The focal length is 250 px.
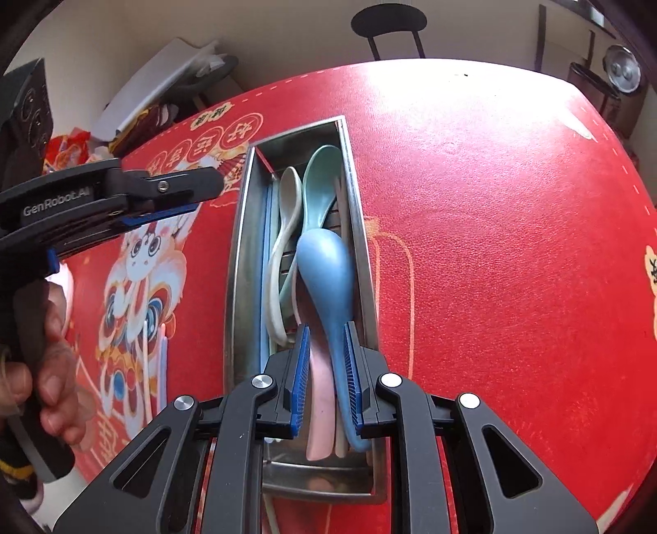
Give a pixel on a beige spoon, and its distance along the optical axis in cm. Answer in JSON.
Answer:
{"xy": [288, 193], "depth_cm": 21.0}

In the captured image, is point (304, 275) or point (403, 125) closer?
point (304, 275)

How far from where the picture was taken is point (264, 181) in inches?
8.98

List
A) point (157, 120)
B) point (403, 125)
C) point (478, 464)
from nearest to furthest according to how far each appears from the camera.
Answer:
point (478, 464)
point (403, 125)
point (157, 120)

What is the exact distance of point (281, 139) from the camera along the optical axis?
0.215 metres

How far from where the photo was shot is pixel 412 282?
17.1cm

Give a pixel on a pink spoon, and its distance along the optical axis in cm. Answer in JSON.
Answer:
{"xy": [320, 394], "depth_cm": 14.2}

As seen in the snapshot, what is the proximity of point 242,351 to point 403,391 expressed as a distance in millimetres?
117

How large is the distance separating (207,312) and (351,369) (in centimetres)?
17.2

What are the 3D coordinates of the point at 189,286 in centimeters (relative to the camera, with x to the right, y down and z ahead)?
(-13.8, 1.3, 23.3)

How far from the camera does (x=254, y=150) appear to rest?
0.216 meters

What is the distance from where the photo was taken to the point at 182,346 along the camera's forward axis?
0.210 meters

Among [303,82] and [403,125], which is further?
[303,82]

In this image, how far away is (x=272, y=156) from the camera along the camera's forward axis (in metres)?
0.230

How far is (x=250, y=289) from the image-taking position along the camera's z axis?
17.9 centimetres

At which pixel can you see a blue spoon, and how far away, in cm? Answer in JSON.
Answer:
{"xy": [329, 271], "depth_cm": 14.9}

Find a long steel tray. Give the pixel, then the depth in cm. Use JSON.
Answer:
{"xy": [236, 263], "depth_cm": 17.1}

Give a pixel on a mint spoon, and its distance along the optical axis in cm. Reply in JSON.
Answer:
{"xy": [322, 177], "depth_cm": 20.6}

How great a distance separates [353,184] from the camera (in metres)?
0.165

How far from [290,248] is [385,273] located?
7.3 centimetres

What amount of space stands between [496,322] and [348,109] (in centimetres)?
27.8

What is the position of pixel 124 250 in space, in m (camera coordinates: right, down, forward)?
(-0.316, -0.035, 0.309)
